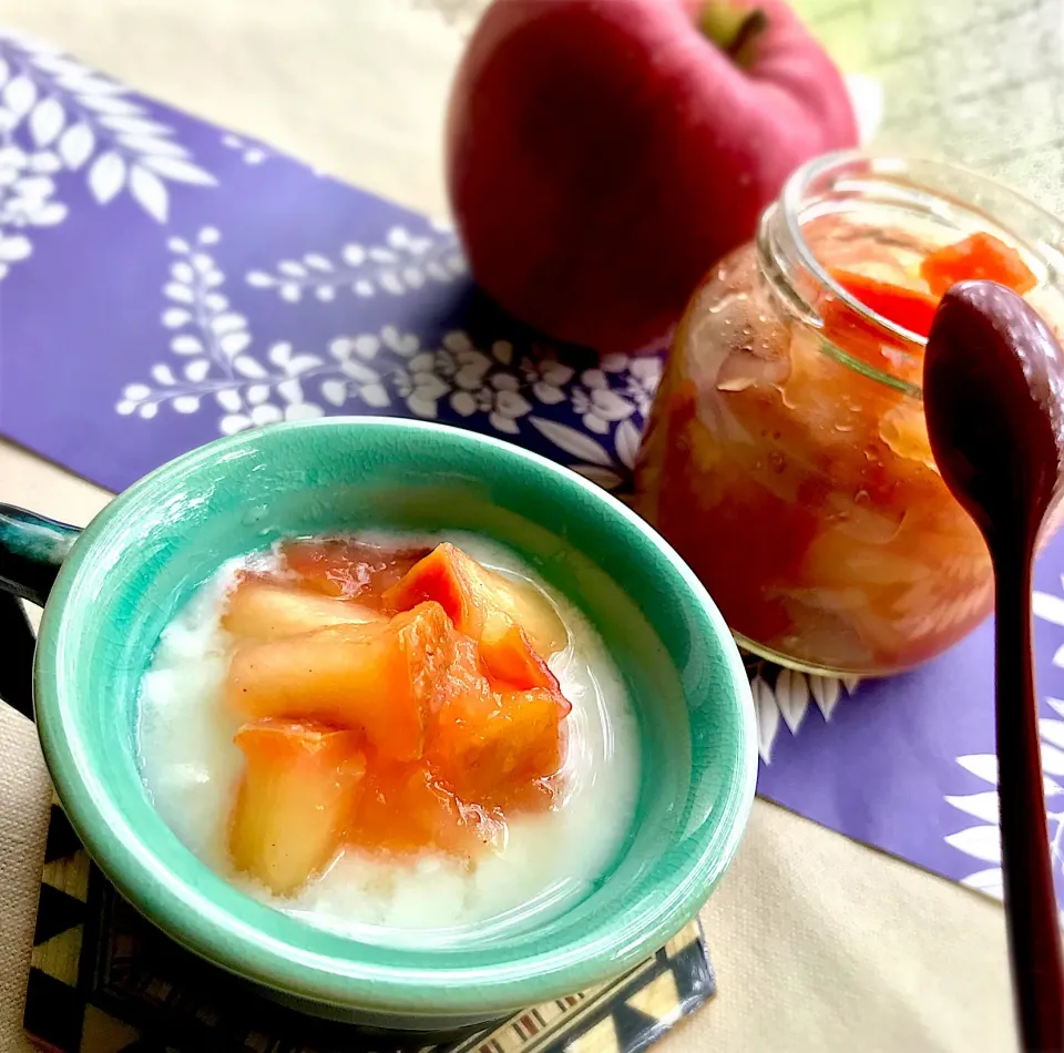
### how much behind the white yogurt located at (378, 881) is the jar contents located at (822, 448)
7 centimetres

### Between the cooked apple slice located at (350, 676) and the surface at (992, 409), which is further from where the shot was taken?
the surface at (992, 409)

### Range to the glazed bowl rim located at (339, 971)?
22 centimetres

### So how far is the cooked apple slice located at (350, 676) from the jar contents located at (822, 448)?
11 centimetres

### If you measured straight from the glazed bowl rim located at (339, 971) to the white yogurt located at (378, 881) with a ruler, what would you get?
3 centimetres

